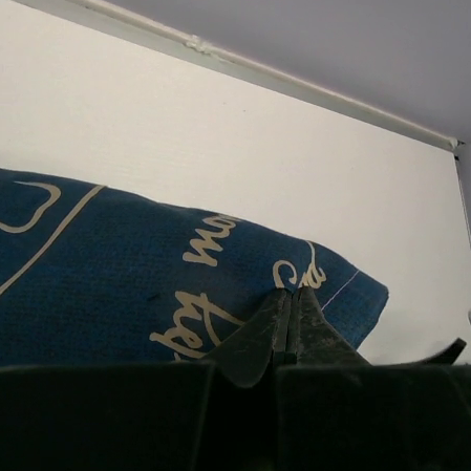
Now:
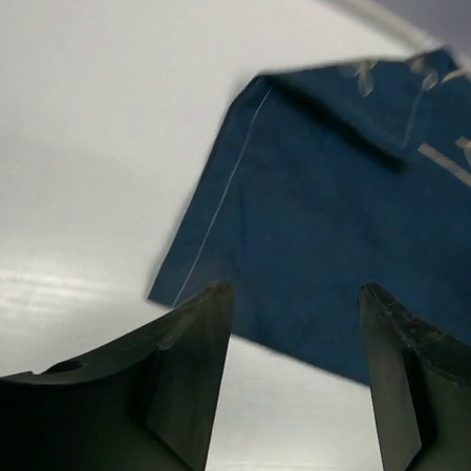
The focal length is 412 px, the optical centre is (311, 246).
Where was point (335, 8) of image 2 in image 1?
[63, 17]
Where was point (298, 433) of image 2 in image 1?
out of view
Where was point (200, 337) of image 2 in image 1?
on the gripper
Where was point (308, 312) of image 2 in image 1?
hidden
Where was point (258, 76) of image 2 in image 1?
out of view
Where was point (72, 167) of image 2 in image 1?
out of view
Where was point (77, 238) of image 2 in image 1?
out of view
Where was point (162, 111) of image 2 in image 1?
out of view
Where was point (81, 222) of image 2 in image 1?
out of view
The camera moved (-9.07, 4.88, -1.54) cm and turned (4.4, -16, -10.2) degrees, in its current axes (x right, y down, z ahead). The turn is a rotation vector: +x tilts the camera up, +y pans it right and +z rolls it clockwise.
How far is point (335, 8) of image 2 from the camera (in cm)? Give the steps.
In image 1: (63, 17)
Lens distortion: small
Corrected for the turn = (63, 17) rotated by (-4.4, 16, 10.2) degrees = (240, 52)
Shift in x = 240 - 335 = -95 px
Pixels from centre = 240 - 311 = -71 px
Depth = (focal length * move right - pixels from centre * move ahead) / shift = (412 * (-9.07) - (-71) * (-1.54)) / (-95) = (-3736.84 - 109.34) / (-95) = -3846.18 / (-95) = 40.5 cm
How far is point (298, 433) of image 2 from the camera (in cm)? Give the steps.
In image 1: out of view, so can't triangulate
Estimated depth: about 30.4 cm
